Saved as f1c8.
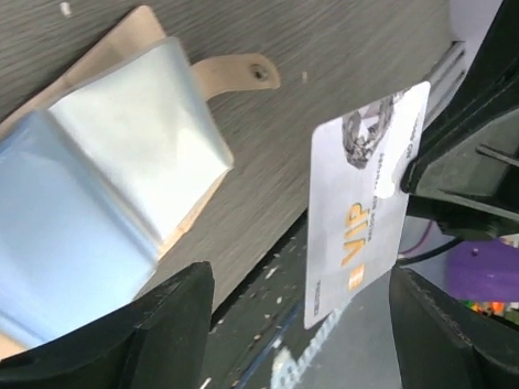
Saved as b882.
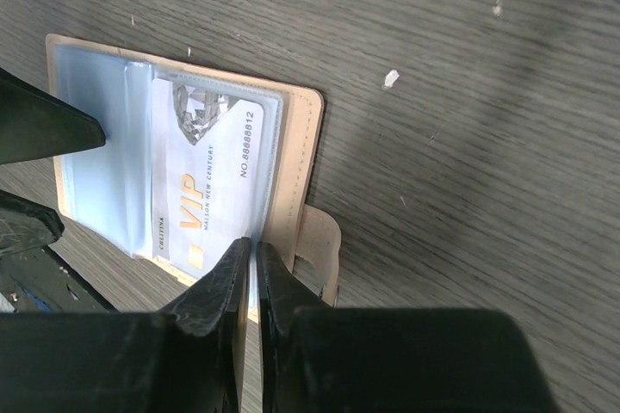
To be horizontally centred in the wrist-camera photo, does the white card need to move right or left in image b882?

Right

